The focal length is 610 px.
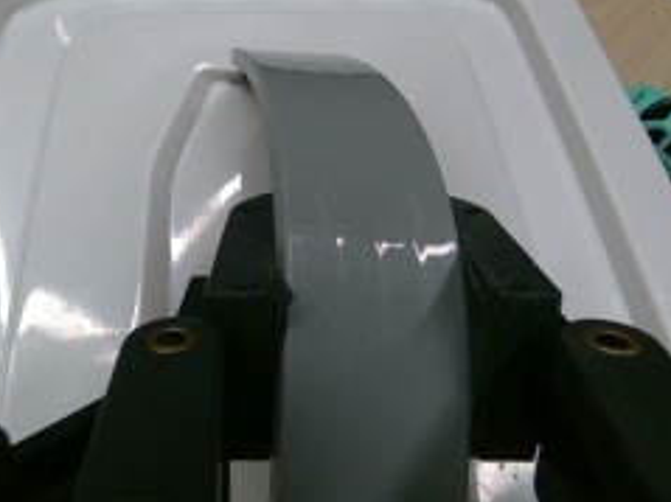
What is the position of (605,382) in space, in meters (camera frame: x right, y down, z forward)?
(0.029, 0.014, 0.068)

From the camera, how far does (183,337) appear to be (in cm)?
7.5

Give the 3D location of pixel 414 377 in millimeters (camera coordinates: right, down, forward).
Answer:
(10, 17, 83)

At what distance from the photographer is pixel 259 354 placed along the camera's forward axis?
0.08 m

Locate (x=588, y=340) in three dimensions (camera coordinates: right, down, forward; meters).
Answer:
(0.030, 0.011, 0.076)

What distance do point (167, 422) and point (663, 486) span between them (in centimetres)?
4.5

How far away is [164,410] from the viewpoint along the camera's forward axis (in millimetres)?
61

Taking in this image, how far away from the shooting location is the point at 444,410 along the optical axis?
0.08m

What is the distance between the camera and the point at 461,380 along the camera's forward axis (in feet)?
0.28

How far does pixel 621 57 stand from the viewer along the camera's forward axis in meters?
0.35

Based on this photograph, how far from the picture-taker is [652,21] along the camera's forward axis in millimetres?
367

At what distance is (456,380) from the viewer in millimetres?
84

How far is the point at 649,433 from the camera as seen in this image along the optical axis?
6.1cm
